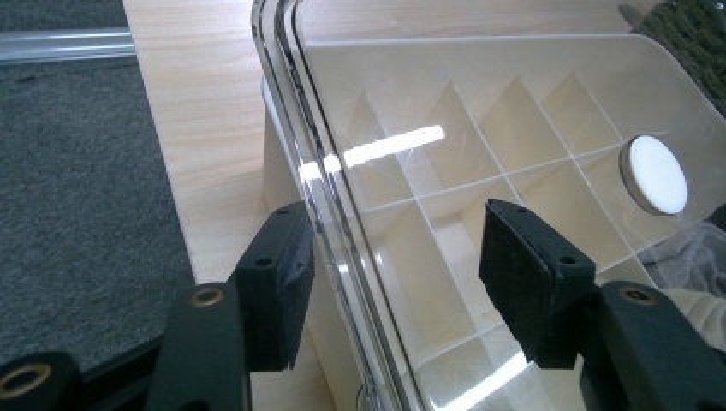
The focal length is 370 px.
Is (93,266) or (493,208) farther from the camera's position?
(93,266)

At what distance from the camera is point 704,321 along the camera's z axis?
156mm

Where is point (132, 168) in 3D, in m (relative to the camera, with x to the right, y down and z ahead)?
(-0.513, -0.081, 0.824)

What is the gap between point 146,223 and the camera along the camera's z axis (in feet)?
2.581

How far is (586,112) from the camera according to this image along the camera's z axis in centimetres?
26.0

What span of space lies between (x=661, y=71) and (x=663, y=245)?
14.0cm

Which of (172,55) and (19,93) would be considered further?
(19,93)

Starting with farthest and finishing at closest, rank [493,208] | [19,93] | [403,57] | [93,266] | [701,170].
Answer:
[19,93], [93,266], [701,170], [403,57], [493,208]

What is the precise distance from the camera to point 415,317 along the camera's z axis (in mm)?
192

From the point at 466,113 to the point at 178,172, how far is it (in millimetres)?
159

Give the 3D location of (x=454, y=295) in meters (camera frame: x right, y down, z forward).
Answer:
(0.040, 0.039, 0.160)

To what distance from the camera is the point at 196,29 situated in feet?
0.773

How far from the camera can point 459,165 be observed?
0.721ft

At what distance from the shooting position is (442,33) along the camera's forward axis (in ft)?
1.059

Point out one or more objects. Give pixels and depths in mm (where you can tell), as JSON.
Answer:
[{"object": "white round disc", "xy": [656, 172], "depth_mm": 147}, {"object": "transparent lid", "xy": [480, 77]}]

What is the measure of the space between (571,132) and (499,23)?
0.151 meters

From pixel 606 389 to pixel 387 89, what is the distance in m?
0.163

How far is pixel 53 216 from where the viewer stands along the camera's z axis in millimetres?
738
